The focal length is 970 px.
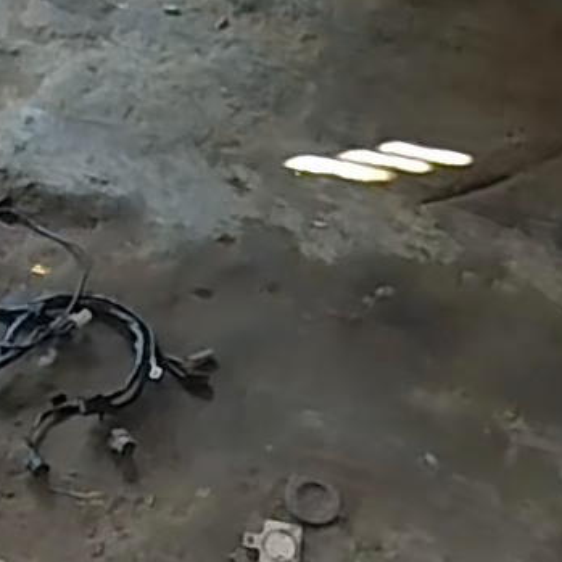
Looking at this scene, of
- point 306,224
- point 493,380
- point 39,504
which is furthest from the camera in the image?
point 306,224

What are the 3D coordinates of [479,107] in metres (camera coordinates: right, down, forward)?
(0.287, -0.255, 1.450)

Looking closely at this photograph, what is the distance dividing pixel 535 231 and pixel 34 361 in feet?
2.187

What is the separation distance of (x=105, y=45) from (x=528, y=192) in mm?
653

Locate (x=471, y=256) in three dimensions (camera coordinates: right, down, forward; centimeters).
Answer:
(23.6, -3.1, 125.3)

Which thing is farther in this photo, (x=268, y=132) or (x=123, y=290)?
(x=268, y=132)

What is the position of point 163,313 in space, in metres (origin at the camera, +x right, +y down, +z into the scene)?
(-0.134, 0.037, 1.103)

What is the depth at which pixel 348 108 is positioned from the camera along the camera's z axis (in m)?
1.413

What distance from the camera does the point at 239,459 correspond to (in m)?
0.996

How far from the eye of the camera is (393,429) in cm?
104.7

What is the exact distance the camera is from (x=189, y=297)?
1.127 meters

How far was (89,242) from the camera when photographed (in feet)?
3.807

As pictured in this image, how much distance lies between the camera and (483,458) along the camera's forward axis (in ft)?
3.406

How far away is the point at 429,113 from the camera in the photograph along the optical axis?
1431mm

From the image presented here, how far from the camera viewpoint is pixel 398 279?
1199 mm

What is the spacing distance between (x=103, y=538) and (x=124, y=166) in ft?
1.683

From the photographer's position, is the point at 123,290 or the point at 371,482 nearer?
the point at 371,482

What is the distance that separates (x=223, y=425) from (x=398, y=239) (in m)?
0.372

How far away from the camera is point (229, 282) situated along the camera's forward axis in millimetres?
1147

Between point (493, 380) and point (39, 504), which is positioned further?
point (493, 380)

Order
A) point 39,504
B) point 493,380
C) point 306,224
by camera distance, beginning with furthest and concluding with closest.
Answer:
1. point 306,224
2. point 493,380
3. point 39,504

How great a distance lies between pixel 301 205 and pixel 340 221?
53 millimetres

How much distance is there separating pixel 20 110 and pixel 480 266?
0.646 m
